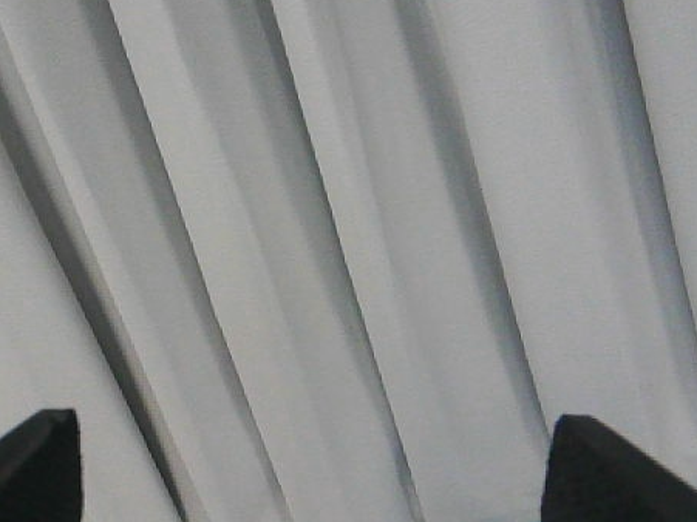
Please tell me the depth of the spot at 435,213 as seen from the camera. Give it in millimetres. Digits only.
627
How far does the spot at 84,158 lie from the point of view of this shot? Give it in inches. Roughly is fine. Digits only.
25
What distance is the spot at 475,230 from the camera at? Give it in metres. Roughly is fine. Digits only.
0.63
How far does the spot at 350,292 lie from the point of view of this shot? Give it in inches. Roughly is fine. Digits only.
26
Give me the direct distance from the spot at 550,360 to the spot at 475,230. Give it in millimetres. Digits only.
130
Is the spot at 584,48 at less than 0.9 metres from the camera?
yes
